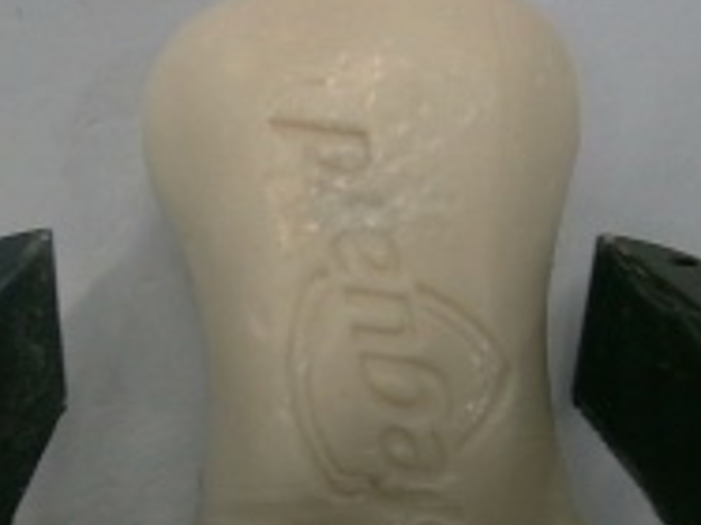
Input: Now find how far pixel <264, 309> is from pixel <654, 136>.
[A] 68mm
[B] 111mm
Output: [A] 68mm
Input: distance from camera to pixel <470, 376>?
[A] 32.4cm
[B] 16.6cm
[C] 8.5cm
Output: [C] 8.5cm
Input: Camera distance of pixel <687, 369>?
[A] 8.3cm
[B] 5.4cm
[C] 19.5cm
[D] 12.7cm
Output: [A] 8.3cm
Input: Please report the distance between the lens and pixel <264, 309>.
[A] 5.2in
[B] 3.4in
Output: [B] 3.4in
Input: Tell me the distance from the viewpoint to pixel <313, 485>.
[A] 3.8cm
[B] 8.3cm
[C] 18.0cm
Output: [B] 8.3cm
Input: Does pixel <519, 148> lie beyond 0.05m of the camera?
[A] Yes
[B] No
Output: [A] Yes
